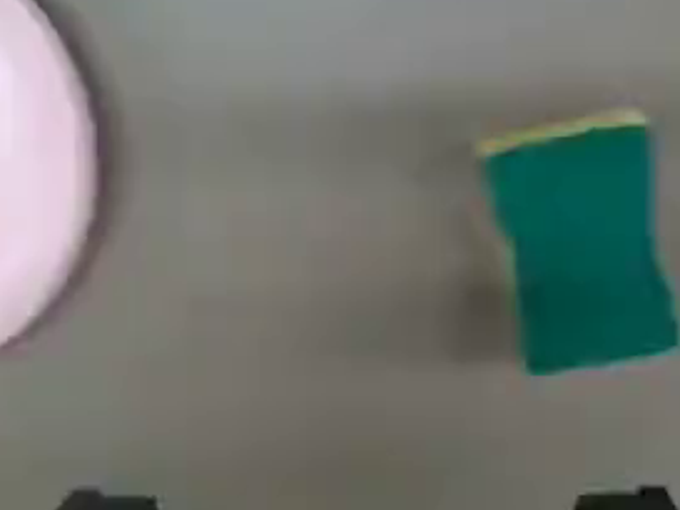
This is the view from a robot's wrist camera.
Input: distance camera the sponge located at (566,182)
Use m.
Output: ~0.394 metres
Input: Looking at the picture, what's the actual width of the sponge located at (566,182) in m?
Output: ~0.060 metres
Input: What is the longest measurement of the sponge located at (566,182) in m?
Output: ~0.102 metres
